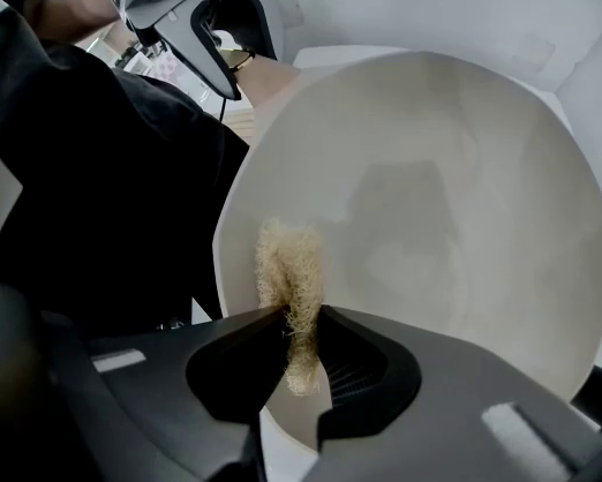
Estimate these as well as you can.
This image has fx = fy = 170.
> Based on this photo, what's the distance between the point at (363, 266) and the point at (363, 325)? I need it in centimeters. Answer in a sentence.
Between the point at (363, 266) and the point at (363, 325), the distance is 9 cm.
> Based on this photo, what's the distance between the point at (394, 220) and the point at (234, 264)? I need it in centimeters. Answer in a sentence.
Between the point at (394, 220) and the point at (234, 264), the distance is 15 cm.
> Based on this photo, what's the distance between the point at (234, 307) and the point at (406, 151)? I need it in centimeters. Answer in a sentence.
Between the point at (234, 307) and the point at (406, 151), the distance is 21 cm.
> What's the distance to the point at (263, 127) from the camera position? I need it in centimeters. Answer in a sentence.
The estimated depth of the point at (263, 127) from the camera is 12 cm.
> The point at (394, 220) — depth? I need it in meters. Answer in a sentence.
Looking through the camera, the point at (394, 220) is about 0.15 m away.
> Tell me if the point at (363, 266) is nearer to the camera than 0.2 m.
Yes
